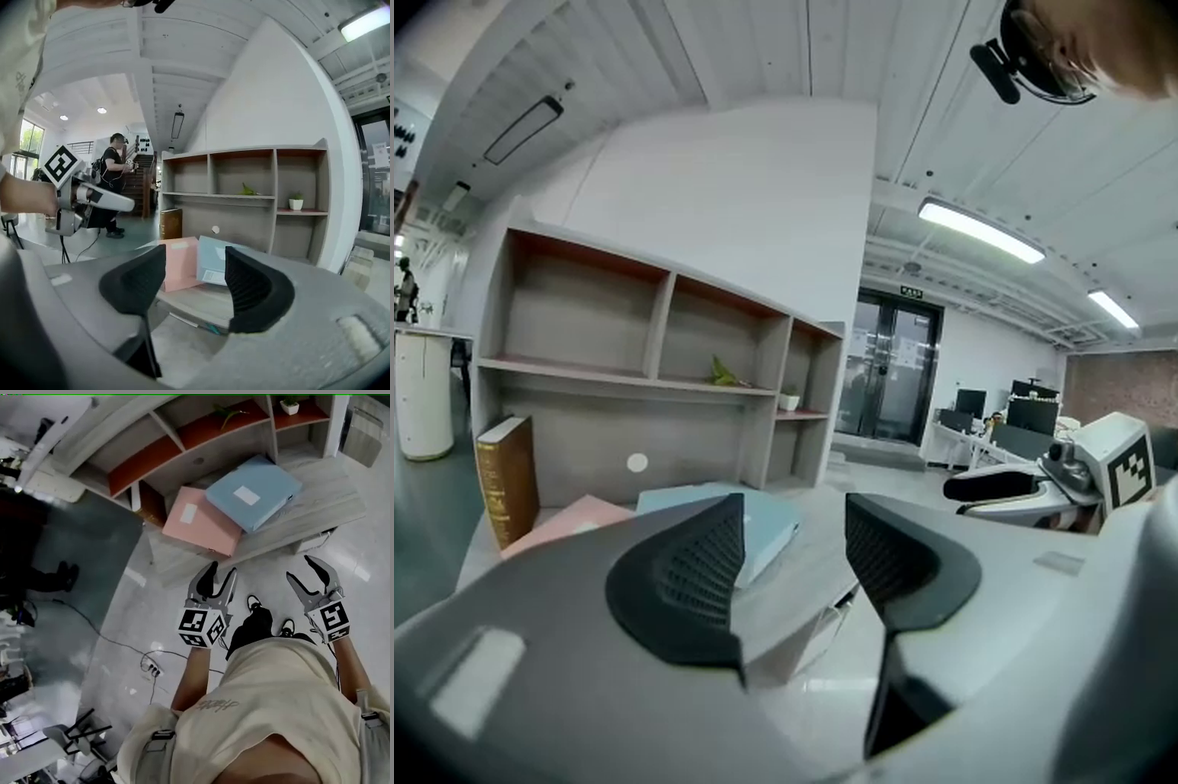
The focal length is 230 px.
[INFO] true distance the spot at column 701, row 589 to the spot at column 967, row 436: 3307 millimetres
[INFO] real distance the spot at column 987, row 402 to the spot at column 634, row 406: 4705 millimetres
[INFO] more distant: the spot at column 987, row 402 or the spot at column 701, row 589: The spot at column 987, row 402
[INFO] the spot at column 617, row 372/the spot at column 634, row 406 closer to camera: The spot at column 617, row 372
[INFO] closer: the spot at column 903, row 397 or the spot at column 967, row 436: The spot at column 967, row 436
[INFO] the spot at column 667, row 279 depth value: 381 millimetres
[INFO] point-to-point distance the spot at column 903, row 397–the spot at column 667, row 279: 3764 millimetres
